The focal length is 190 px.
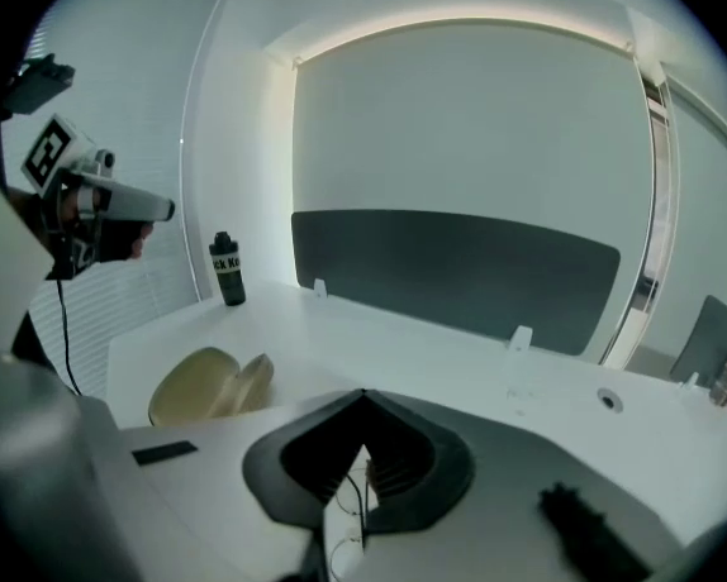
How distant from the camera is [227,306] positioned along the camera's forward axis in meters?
0.51

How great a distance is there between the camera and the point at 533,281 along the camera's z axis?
287 mm

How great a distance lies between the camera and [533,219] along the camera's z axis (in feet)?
1.28

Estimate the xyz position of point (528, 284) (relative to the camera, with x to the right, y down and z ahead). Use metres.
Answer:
(0.312, -0.015, 0.293)

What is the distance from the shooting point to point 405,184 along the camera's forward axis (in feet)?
1.74

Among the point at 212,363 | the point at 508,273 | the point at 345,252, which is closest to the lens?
the point at 212,363

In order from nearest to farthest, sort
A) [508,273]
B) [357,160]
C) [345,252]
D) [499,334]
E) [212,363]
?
[212,363]
[508,273]
[499,334]
[345,252]
[357,160]

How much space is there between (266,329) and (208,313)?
0.800ft

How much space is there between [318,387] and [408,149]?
645mm

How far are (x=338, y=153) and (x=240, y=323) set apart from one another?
2.065 feet

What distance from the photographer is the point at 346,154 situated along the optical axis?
581 mm

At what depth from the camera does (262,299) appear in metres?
0.56

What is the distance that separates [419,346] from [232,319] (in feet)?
1.53

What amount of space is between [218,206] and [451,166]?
2.483ft

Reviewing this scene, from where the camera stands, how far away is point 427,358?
12.97 inches

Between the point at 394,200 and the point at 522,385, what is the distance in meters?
0.57

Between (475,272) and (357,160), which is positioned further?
(357,160)

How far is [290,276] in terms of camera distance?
864 mm

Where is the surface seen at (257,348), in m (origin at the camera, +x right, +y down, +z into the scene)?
(-0.212, 0.115, 0.346)

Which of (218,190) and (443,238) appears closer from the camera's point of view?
(443,238)

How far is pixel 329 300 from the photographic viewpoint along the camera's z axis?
0.56 m

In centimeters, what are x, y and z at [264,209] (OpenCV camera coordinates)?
(-39.7, -32.8, 68.5)

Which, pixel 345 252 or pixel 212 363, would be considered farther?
pixel 345 252
